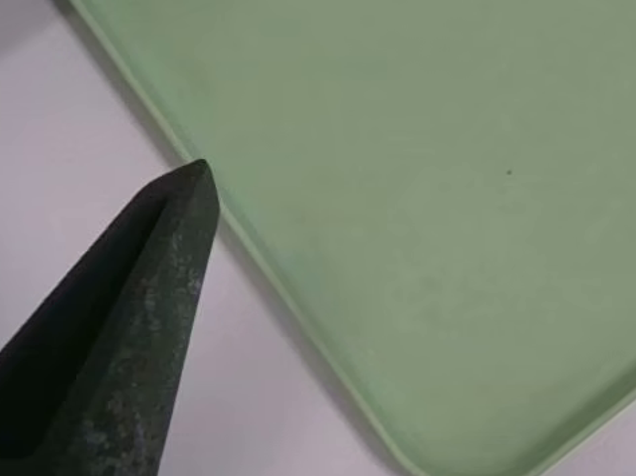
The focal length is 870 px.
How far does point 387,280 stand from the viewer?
11.73 inches

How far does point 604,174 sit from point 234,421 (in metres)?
0.153

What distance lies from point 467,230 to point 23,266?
0.152m

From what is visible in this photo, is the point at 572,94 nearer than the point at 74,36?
Yes

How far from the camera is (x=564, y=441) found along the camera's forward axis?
0.275 meters

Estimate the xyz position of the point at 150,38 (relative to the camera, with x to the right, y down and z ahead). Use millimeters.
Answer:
(-58, -71, 321)

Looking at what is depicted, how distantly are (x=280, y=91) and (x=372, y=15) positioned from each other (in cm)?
4.3

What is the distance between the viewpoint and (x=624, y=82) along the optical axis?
29.9 centimetres

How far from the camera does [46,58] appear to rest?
32.5 centimetres

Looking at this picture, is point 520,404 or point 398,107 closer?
point 520,404

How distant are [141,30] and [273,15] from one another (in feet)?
0.155

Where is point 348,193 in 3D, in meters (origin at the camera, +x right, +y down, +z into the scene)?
(0.012, -0.016, 0.304)

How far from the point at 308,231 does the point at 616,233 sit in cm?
10.7

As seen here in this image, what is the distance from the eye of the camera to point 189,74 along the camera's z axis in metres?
0.317

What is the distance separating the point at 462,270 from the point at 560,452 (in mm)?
69

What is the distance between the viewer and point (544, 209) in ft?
0.969

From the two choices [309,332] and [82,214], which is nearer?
[309,332]

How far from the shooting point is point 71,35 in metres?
0.325

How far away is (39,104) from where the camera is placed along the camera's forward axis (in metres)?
0.323

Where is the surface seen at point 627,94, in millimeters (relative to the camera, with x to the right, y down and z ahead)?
(112, -52, 298)

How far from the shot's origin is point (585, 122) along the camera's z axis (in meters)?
0.298
